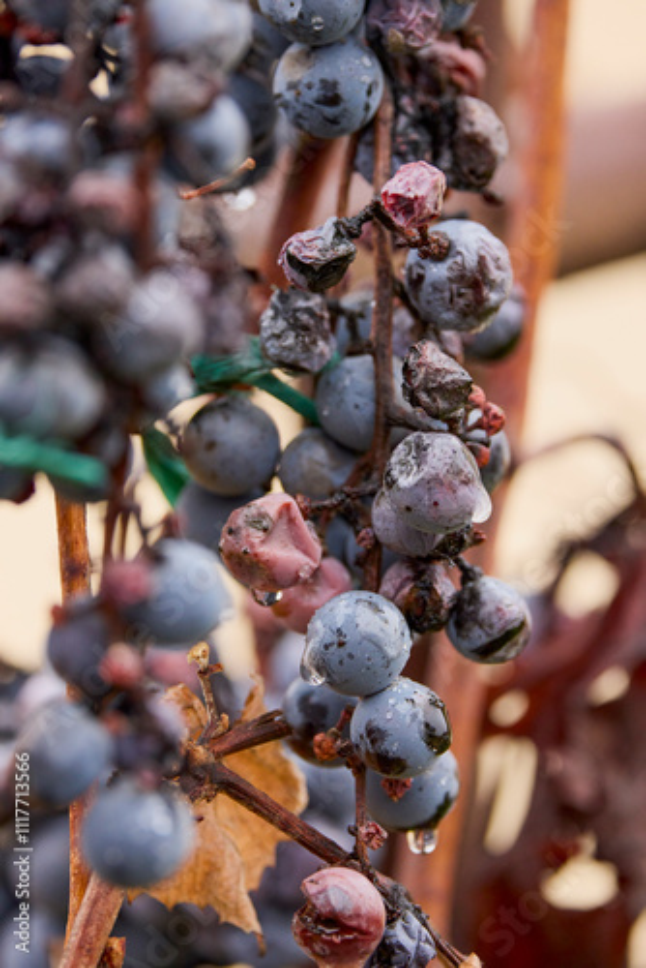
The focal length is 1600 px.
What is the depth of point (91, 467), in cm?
16.5
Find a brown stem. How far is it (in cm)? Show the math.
Pixel: (381, 326)
Opposite edges: (374, 589), (385, 90)
Span in the image = sqrt((385 - 374)**2 + (589 - 90)**2) = 499 px
Real span ~ 6.6 cm
Depth = focal length * real span / span in the image = 1600 * 6.6 / 499 = 21.2 cm
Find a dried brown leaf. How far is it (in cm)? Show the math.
Pixel: (233, 825)
Opposite edges: (221, 918), (256, 682)
Span in the image = sqrt((256 - 221)**2 + (918 - 682)**2) = 239 px
Real span ~ 3.3 cm
Depth = focal length * real span / span in the image = 1600 * 3.3 / 239 = 22.1 cm
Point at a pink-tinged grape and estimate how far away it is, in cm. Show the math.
Pixel: (436, 484)
Opposite edges: (397, 446), (480, 521)
Span in the image = sqrt((480 - 397)**2 + (521 - 446)**2) = 112 px
Real span ~ 1.4 cm
Depth = focal length * real span / span in the image = 1600 * 1.4 / 112 = 20.0 cm
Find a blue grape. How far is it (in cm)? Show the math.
Pixel: (149, 330)
Opposite edges: (109, 370), (186, 295)
Span in the image = sqrt((186 - 109)**2 + (370 - 295)**2) = 107 px
Real span ~ 1.1 cm
Depth = focal length * real span / span in the image = 1600 * 1.1 / 107 = 16.4 cm
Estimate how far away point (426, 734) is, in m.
0.20
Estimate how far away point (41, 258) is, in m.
0.16
